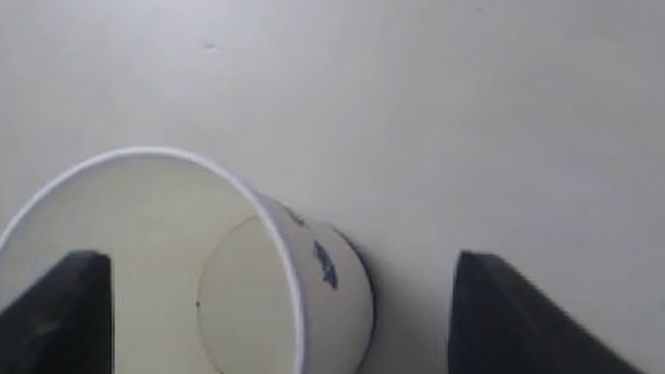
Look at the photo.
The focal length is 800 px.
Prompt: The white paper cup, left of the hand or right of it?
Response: left

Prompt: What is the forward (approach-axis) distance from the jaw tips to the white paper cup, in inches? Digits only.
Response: 3.7

